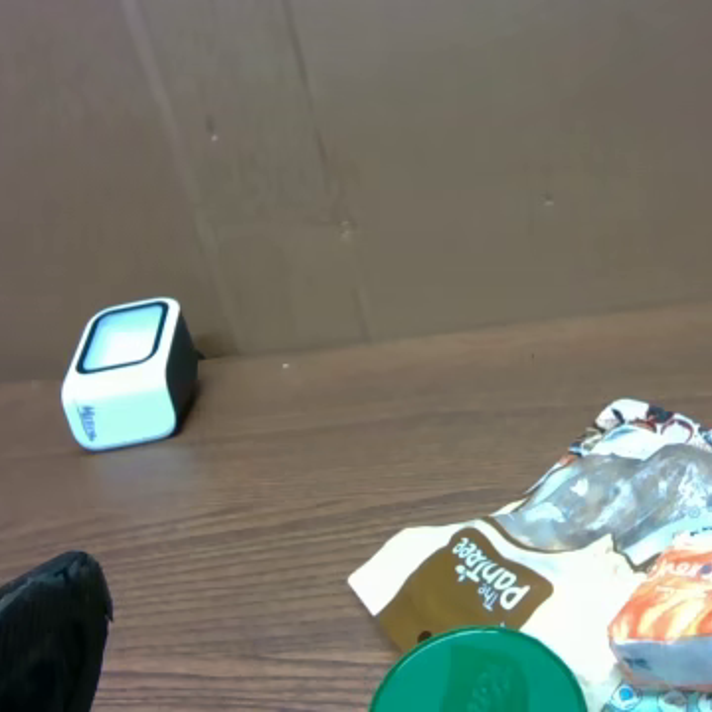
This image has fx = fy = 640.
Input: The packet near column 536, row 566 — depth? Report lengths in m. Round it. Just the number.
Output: 0.29
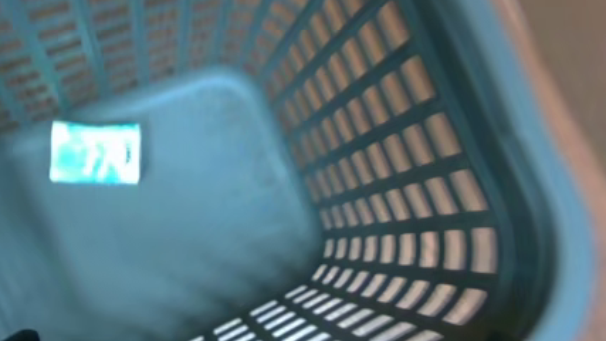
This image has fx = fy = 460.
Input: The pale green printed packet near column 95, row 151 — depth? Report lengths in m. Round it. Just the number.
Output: 0.41
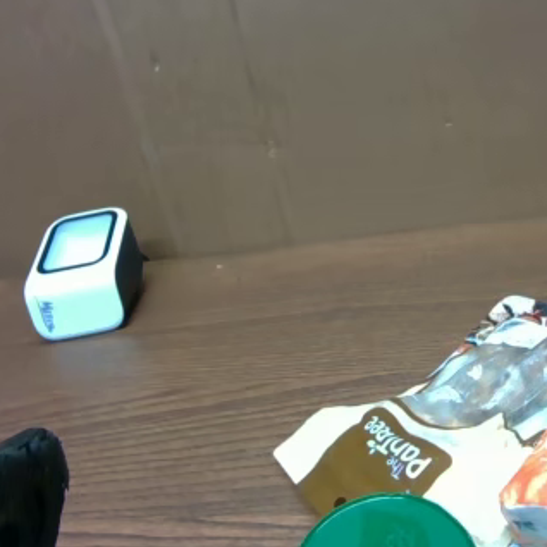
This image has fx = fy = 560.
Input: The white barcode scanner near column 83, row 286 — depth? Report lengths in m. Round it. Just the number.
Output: 0.52
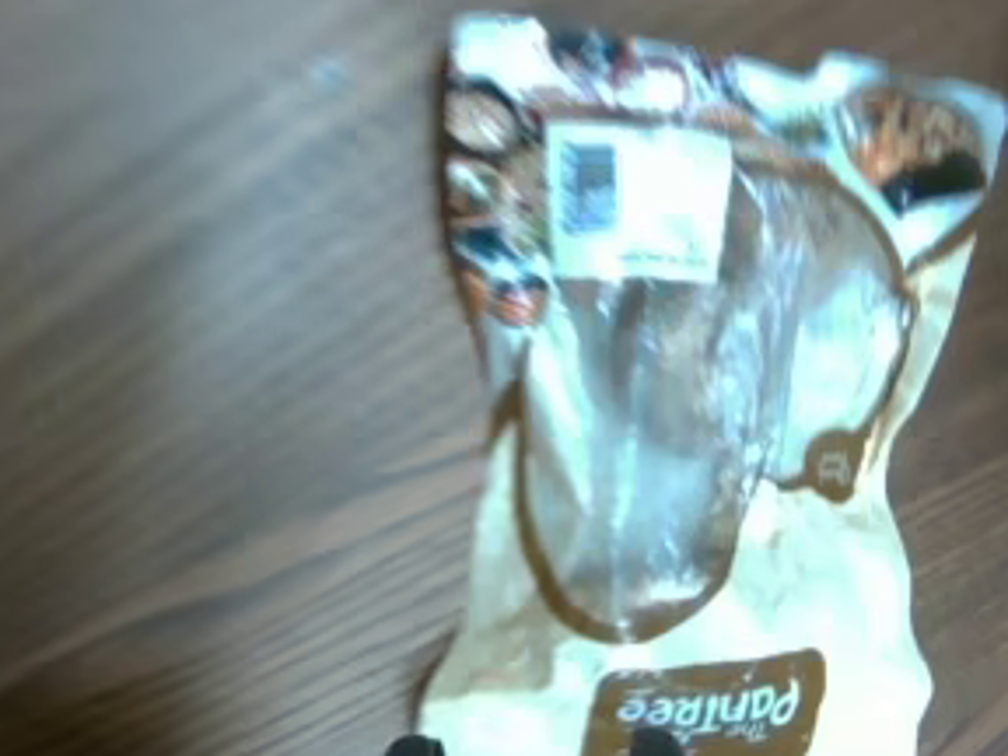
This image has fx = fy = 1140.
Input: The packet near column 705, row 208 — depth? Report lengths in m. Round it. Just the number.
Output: 0.30
